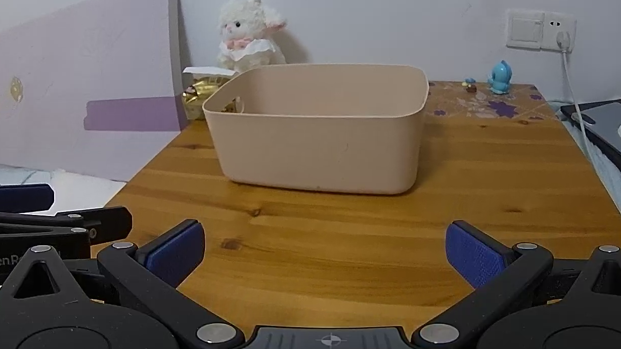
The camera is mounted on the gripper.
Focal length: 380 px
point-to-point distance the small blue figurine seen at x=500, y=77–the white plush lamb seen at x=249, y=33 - 54.1 cm.
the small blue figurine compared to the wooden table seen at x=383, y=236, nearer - The wooden table.
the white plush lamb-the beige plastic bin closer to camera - The beige plastic bin.
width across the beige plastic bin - 26.8 cm.
